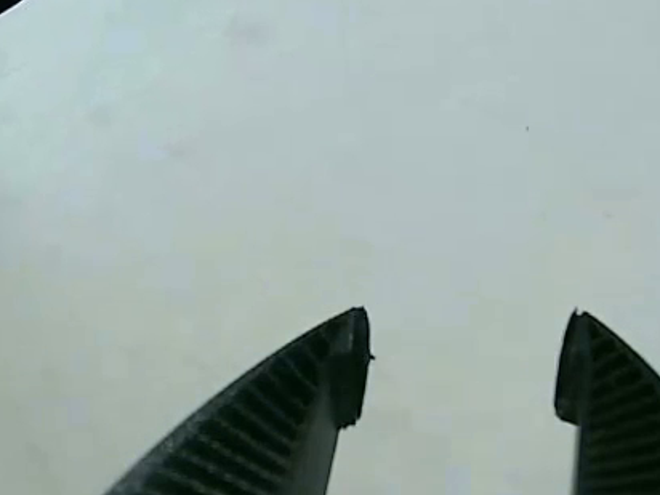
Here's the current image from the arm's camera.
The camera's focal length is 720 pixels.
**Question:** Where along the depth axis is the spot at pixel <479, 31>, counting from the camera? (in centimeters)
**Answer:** 38.9

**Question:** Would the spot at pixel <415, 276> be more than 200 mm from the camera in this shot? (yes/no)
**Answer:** yes

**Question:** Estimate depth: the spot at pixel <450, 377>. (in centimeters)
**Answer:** 24.8

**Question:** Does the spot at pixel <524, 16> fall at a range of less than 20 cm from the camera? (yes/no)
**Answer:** no

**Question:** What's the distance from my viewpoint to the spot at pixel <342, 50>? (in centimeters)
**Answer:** 41.2

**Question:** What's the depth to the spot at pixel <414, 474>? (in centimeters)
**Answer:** 22.7

